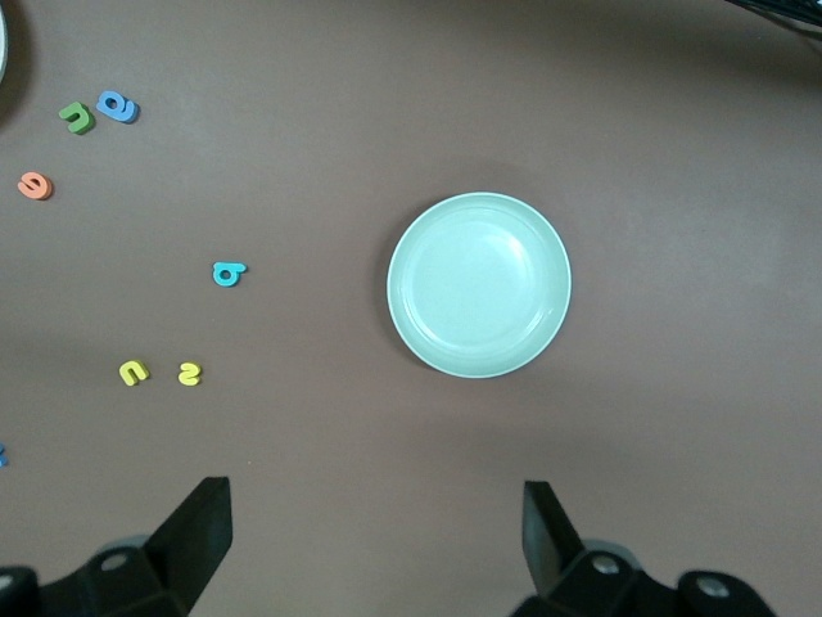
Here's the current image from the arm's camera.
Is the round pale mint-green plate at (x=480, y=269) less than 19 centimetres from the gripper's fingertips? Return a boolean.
false
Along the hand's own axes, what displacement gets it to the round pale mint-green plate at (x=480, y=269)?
right 8.7 centimetres, then up 6.0 centimetres, then forward 38.9 centimetres
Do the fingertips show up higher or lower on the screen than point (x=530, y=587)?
higher
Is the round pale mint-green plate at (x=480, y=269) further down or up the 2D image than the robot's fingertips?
up
